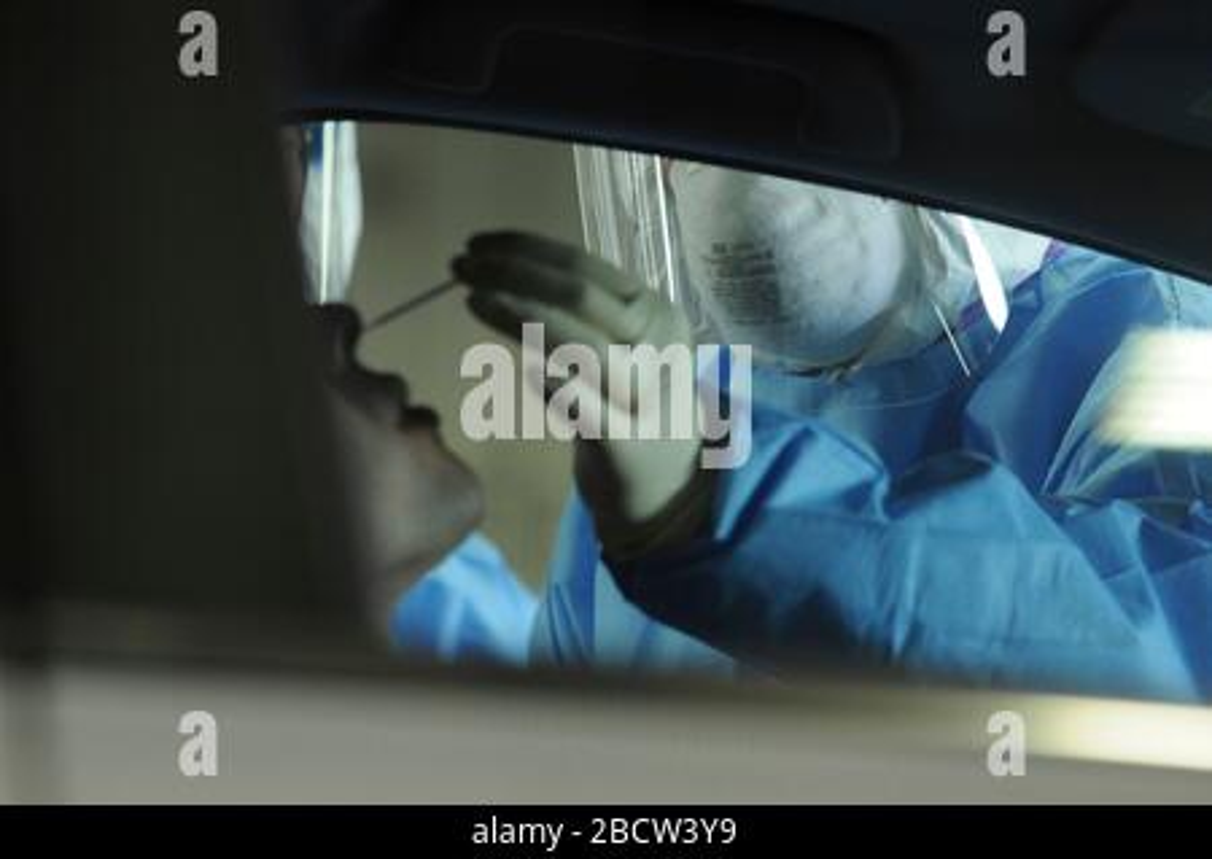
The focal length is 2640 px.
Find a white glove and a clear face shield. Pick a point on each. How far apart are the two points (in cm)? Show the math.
White glove: at (599, 321), depth ≈ 140.8 cm
Clear face shield: at (809, 265), depth ≈ 157.0 cm
Offset in the image plane ≈ 13.1 cm
Depth offset = 157.0 - 140.8 = 16.2 cm
Distance = √(offset in the image plane² + depth offset²) = √(13.1² + 16.2²) = 20.8 cm
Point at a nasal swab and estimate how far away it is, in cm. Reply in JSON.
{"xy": [410, 305], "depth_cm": 139.4}
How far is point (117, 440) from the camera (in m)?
1.281
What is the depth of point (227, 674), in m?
1.255
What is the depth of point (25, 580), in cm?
126.1
